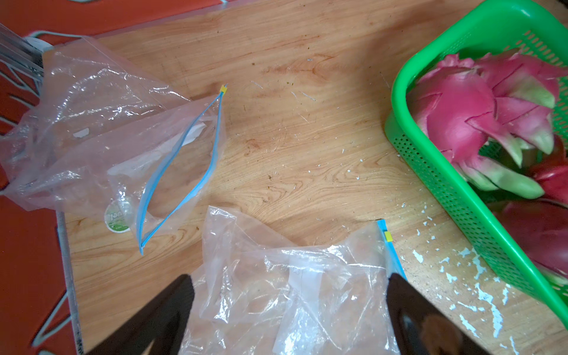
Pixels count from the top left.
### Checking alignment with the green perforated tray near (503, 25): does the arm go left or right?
right

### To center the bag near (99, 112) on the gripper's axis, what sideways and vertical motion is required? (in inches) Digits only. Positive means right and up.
-11.7, 0.9

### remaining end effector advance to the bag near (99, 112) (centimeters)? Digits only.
25.8

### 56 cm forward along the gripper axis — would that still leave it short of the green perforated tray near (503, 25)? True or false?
false

